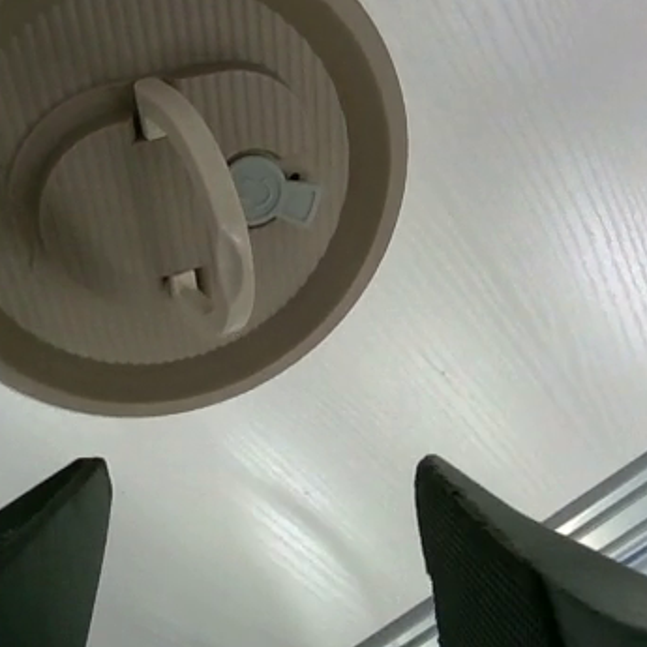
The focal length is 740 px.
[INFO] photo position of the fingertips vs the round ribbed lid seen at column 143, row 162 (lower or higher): lower
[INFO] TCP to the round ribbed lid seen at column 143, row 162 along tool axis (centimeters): 5
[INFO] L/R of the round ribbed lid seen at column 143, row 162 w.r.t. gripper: left
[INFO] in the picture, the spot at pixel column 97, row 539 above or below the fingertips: below
